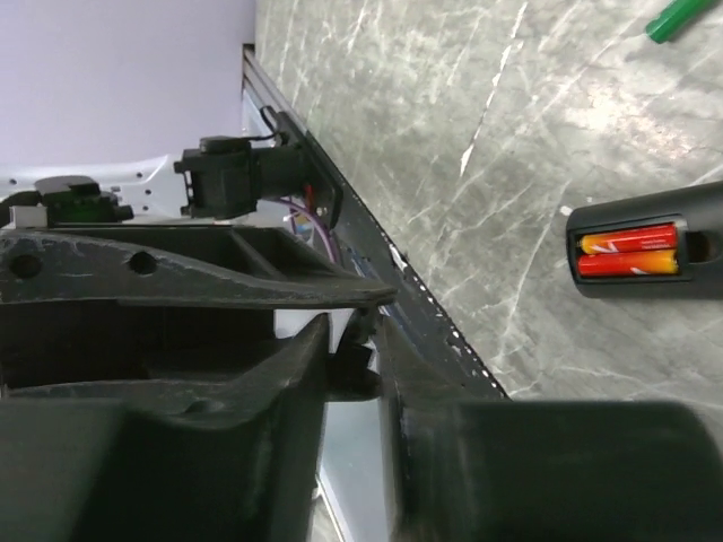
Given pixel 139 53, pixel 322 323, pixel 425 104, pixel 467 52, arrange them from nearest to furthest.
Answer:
pixel 322 323 → pixel 467 52 → pixel 425 104 → pixel 139 53

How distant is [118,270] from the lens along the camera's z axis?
0.143m

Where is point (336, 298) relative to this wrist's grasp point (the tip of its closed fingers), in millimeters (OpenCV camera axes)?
(-5, -9, -11)

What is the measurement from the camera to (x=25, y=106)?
0.625m

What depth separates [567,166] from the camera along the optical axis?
23.6cm

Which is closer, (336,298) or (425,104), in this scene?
(336,298)

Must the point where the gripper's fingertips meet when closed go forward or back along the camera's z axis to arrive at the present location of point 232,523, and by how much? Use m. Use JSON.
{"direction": "back", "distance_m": 0.093}

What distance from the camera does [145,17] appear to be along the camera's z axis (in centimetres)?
62.1

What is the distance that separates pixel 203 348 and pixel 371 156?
0.287 meters

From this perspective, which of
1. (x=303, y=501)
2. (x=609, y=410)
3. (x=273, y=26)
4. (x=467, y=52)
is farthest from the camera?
(x=273, y=26)

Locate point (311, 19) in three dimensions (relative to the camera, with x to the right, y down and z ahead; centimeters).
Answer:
(-6.4, -27.3, 48.3)

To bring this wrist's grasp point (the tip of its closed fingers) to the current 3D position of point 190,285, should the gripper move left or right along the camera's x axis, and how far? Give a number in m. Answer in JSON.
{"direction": "left", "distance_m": 0.053}

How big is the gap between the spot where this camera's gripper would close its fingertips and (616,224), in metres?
0.129

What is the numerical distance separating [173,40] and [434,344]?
0.601m

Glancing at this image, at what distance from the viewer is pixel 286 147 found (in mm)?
538

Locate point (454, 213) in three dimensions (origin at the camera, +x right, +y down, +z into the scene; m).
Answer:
(0.062, -0.040, 0.326)

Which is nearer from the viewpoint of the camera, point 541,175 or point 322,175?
point 541,175

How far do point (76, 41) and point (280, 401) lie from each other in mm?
733

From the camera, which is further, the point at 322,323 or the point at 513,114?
the point at 513,114

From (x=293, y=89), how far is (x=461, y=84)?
0.331m

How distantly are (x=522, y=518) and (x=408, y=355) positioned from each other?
7.5 cm

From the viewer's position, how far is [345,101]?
44.6cm

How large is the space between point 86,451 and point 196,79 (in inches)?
31.09

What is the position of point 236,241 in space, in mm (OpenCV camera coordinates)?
(-52, -11, 175)

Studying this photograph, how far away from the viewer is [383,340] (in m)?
0.116

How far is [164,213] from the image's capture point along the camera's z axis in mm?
469

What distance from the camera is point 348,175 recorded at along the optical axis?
0.471m
